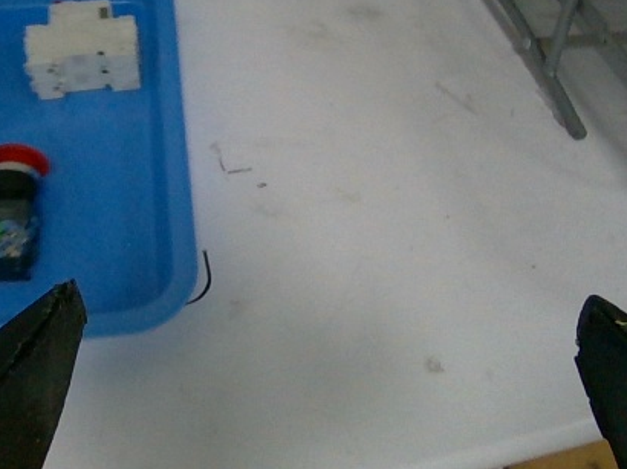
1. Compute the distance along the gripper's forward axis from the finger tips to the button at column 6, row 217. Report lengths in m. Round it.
roughly 0.20 m
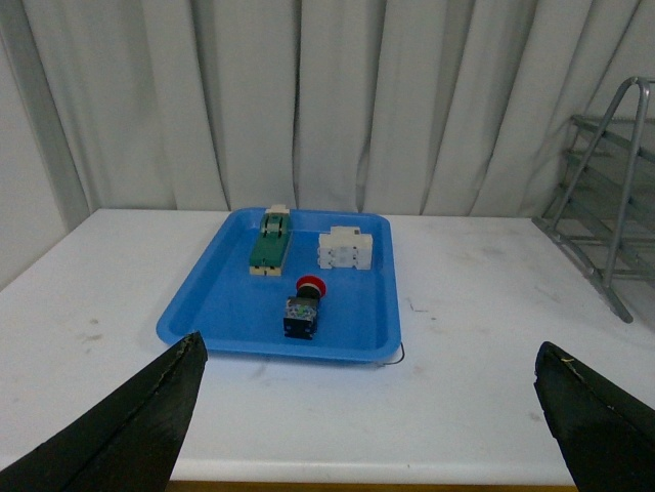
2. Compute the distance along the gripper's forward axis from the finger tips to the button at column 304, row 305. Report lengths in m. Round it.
roughly 0.30 m
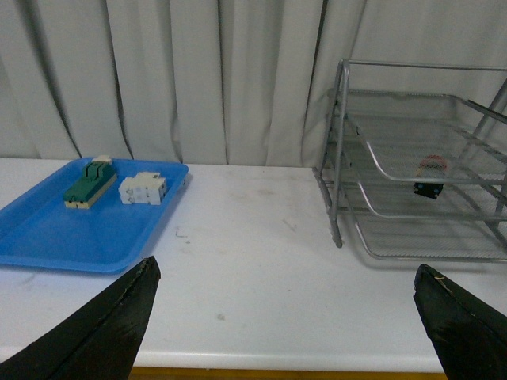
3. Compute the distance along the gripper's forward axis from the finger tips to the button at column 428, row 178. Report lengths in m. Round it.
roughly 0.26 m
